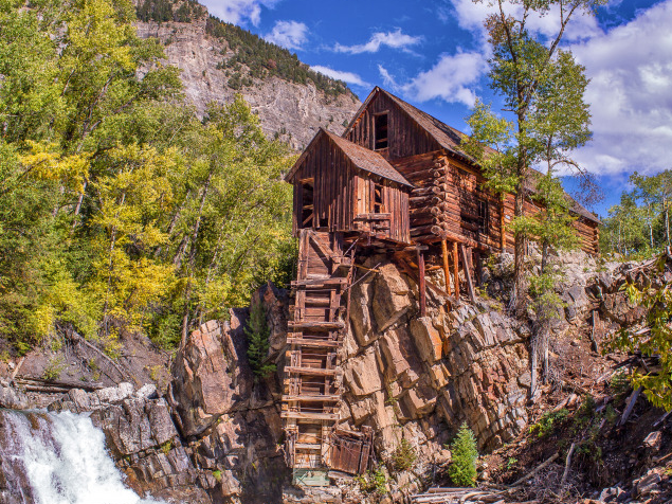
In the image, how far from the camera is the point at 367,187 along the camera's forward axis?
27.0 metres

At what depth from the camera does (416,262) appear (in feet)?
94.0

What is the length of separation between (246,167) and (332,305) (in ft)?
48.4

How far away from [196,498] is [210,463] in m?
1.46

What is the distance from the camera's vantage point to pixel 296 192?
1141 inches

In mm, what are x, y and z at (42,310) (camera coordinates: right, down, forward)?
(-12513, 2525, 27404)

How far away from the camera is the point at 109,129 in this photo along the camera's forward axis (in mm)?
33882

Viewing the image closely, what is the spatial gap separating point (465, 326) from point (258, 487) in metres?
10.7

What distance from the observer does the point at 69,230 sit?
32.5 m

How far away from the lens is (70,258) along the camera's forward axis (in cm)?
3174

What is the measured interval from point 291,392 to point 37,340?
1175 cm

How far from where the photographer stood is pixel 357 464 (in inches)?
968

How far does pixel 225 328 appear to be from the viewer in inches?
1109

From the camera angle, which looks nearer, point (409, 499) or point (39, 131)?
point (409, 499)

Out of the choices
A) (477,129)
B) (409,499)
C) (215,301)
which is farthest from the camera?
(215,301)

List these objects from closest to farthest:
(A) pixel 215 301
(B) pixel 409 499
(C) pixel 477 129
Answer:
(B) pixel 409 499 < (C) pixel 477 129 < (A) pixel 215 301

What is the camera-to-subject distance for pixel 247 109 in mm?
51500

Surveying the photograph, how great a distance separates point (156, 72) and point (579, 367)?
1065 inches

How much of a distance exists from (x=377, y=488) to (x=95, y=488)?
10244mm

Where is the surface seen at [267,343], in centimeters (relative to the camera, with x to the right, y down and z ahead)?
(-299, 401, 2767)

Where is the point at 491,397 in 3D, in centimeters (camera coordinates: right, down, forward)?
(616, 575, 2463)

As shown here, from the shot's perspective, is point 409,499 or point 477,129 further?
point 477,129

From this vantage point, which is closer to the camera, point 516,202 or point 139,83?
point 516,202
